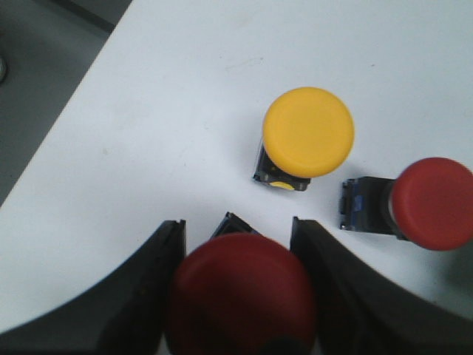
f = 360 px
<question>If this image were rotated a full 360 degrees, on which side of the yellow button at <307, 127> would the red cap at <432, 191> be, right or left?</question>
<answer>right</answer>
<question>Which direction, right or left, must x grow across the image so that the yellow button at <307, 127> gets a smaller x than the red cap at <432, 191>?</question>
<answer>right</answer>
